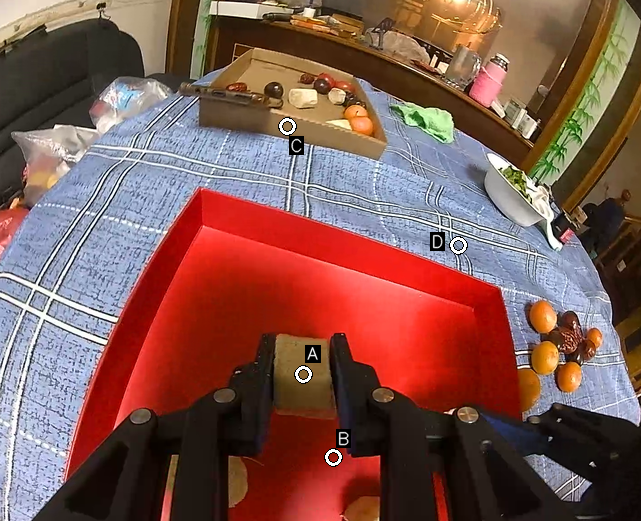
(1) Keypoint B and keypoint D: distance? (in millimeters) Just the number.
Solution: 232
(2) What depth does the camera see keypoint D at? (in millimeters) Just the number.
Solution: 265
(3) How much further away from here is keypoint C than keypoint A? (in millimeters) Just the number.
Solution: 156
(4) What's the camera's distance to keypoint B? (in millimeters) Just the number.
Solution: 117
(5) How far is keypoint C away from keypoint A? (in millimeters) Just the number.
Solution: 235
